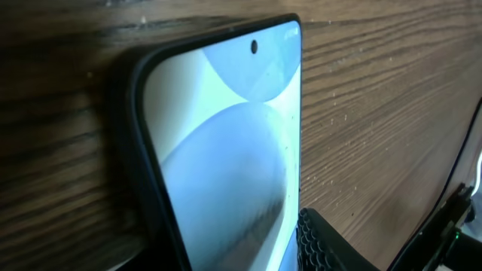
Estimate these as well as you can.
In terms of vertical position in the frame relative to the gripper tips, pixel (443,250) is further down.
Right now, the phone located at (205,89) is 0.055 m from the gripper tips.
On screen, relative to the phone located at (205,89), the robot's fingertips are lower.
